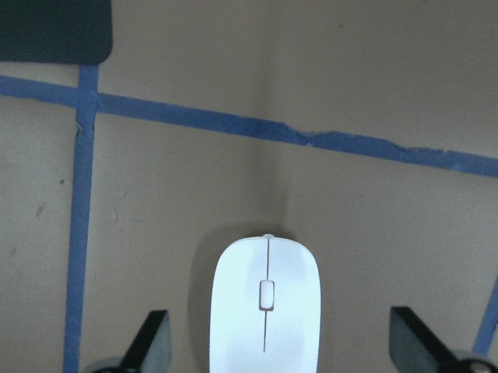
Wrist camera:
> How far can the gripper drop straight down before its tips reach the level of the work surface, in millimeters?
44
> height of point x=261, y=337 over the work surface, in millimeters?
25
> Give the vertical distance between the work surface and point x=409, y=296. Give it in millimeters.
0
